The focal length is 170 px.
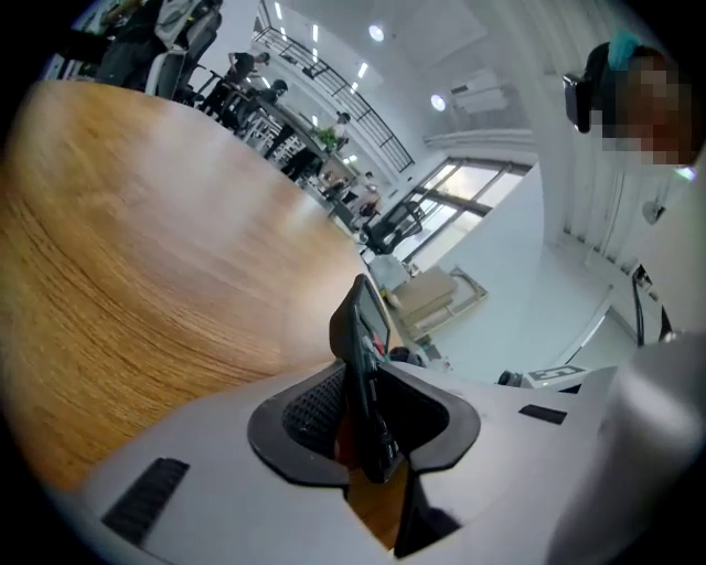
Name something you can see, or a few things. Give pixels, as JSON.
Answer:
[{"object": "calculator", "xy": [363, 332]}]

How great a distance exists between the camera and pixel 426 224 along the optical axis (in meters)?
4.08

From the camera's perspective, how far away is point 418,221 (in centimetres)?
211.7

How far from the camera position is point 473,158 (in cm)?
385.6

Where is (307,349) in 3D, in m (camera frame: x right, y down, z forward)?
(-0.045, 0.062, 0.140)

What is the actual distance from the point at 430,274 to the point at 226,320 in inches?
114.83

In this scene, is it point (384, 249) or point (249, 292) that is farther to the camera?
point (384, 249)

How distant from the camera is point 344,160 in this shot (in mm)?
5005

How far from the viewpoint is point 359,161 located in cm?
507.0

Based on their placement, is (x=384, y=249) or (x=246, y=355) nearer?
(x=246, y=355)

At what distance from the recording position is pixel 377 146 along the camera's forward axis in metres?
4.82

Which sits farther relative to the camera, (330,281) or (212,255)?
(330,281)

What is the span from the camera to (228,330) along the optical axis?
0.10 meters

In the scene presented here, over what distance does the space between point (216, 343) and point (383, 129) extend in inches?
269.33

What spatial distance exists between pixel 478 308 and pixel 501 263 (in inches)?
32.33

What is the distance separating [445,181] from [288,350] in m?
5.91

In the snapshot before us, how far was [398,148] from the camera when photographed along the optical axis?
16.048 feet

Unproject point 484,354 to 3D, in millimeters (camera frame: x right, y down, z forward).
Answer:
(1575, 923, 1680)
